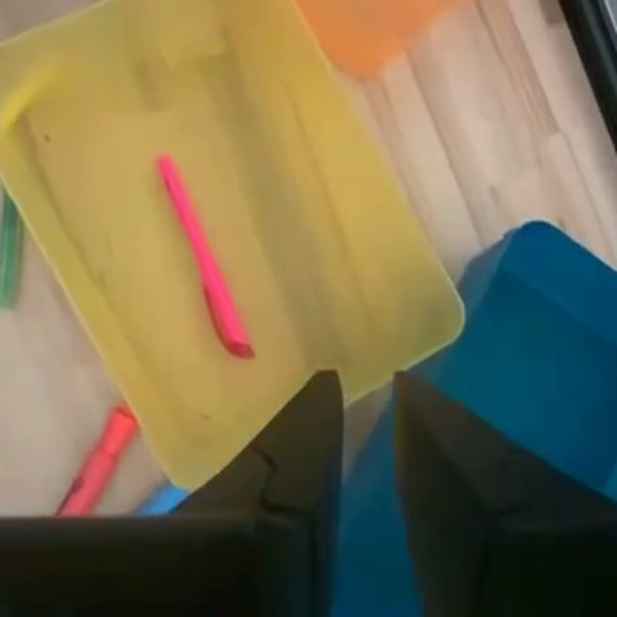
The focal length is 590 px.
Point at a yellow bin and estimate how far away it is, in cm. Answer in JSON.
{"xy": [182, 71], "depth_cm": 38.1}
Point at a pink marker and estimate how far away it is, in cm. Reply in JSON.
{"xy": [222, 308], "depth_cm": 36.4}
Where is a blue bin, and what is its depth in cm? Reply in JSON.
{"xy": [578, 366], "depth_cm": 42.0}
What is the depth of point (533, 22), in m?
0.43
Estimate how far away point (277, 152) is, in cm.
38.8
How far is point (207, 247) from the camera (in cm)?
36.8
